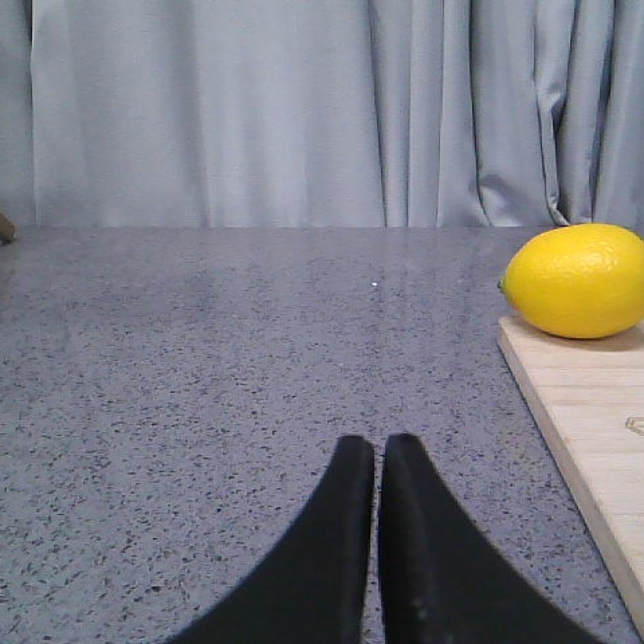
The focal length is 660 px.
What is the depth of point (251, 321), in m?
0.468
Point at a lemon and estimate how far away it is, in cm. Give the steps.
Position in the image: (585, 281)
Edge pixels: (538, 327), (633, 232)
Apparent size = sqrt((633 - 538)**2 + (327 - 232)**2) = 134 px
Physical size ~ 7.4 cm
Distance = focal length * physical size / apparent size = 660 * 7.4 / 134 = 36.4 cm
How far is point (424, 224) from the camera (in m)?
0.739
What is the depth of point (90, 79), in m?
0.671
